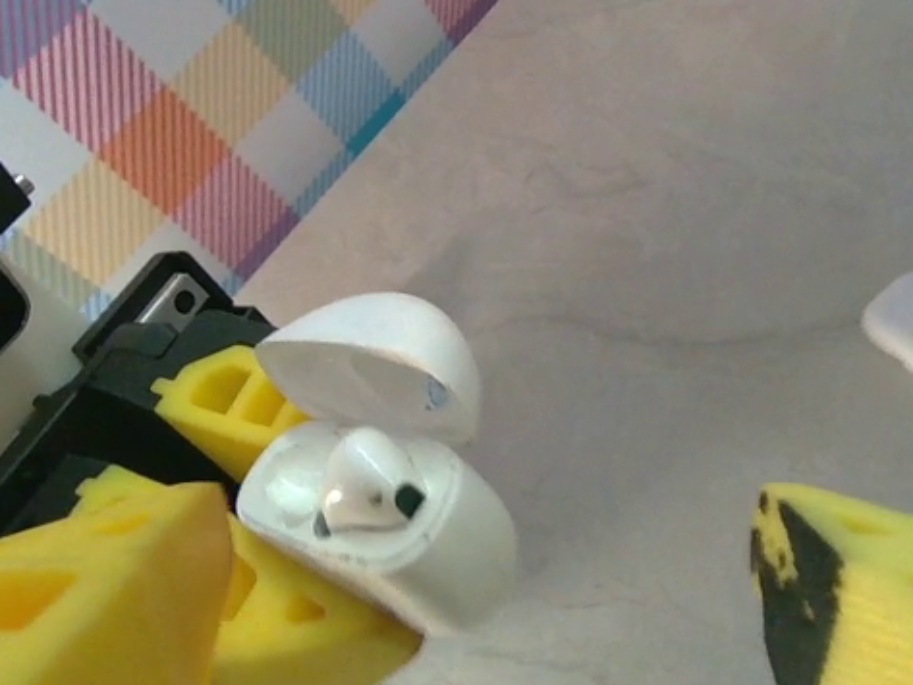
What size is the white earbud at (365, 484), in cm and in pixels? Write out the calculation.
Real size ≈ 1.3 cm
Opposite edges: (360, 429), (370, 529)
Size in the image = √((370 - 360)² + (529 - 429)²) = 100 px
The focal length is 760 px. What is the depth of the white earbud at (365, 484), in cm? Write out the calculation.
Depth = focal length × real size / size in the image = 760 × 1.3 / 100 = 9.9 cm
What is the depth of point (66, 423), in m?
0.15
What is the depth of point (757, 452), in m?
0.37
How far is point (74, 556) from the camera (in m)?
0.07
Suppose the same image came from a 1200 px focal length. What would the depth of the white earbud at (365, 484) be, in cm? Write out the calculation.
Depth = focal length × real size / size in the image = 1200 × 1.3 / 100 = 15.6 cm
